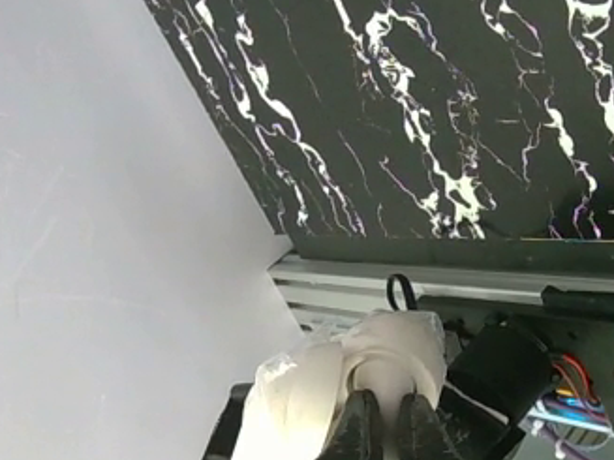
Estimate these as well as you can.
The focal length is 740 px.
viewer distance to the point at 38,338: 62.9 cm.
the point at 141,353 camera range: 67.9 cm.
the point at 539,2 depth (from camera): 36.1 cm.
